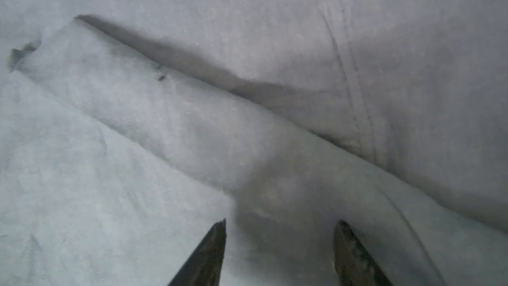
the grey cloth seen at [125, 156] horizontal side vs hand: Left.
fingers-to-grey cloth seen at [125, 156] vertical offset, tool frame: Up by 1.0 centimeters.
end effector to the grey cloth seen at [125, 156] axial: 4.1 centimeters.
